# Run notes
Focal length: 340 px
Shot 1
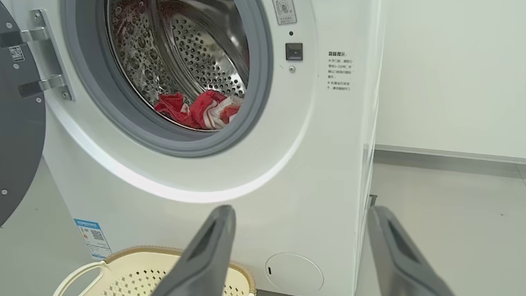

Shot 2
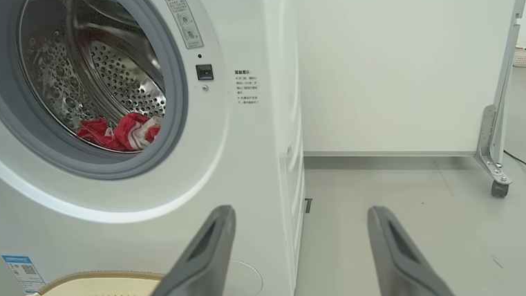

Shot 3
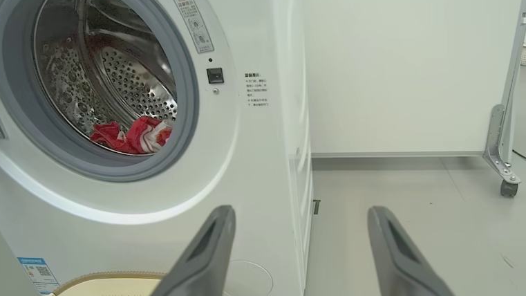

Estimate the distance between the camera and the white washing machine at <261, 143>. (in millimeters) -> 477
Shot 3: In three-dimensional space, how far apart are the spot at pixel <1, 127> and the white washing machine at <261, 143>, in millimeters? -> 412
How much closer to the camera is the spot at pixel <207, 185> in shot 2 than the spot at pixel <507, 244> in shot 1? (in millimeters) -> 193
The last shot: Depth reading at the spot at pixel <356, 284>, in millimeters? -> 668
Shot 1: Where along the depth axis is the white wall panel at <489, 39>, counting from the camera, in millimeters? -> 802
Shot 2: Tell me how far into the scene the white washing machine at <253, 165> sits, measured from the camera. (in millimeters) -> 485
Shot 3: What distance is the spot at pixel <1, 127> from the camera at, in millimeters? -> 554
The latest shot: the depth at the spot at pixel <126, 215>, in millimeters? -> 587
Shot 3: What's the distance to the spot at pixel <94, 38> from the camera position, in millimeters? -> 822
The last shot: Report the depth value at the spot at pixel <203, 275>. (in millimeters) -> 70
